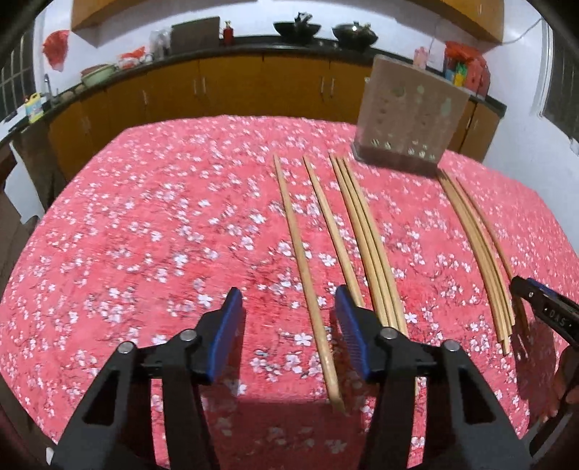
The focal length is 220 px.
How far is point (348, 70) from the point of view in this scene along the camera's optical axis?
1013 mm

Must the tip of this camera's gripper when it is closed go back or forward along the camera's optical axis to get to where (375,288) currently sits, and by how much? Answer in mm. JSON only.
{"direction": "forward", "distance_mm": 19}

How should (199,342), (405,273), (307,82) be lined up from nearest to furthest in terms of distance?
(199,342) < (405,273) < (307,82)

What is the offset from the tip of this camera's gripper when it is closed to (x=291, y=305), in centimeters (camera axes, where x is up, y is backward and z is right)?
(-1.2, -1.2, 0.2)

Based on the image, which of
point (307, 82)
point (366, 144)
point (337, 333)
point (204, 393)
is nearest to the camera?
point (204, 393)

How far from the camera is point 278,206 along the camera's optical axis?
0.205 meters

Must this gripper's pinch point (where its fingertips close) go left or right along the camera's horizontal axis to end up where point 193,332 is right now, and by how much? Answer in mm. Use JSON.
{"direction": "left", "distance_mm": 37}

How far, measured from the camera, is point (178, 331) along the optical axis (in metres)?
0.122

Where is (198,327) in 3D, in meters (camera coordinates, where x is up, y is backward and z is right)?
(-0.038, -0.081, -0.037)

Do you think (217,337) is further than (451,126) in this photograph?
No

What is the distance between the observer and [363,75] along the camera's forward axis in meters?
1.030

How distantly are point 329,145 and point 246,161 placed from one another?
0.410ft

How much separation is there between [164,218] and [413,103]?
0.984ft

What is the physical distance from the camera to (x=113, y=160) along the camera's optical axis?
0.263m

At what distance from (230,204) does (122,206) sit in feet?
0.417

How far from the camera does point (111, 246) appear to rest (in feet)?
0.522

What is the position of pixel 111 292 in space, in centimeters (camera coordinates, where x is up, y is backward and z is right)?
(-4.6, -13.1, -14.0)

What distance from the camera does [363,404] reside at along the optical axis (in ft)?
0.323

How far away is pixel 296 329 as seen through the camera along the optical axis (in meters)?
0.131

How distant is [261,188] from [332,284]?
0.395 ft

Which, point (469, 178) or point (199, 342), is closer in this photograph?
point (199, 342)

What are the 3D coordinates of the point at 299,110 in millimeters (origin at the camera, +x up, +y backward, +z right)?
(765, -1227, 65)

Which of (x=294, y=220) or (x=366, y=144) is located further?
(x=366, y=144)

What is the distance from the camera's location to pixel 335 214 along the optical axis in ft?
0.667

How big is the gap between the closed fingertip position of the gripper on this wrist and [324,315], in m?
0.031

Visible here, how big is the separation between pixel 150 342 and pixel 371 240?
7.27 inches

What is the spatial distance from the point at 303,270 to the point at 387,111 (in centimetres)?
21.1
